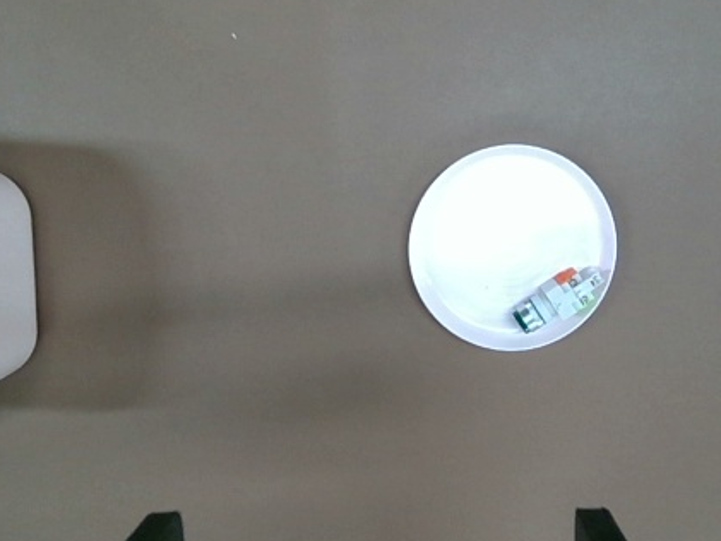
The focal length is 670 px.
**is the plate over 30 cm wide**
no

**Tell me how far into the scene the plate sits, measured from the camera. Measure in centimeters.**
approximately 60.2 cm

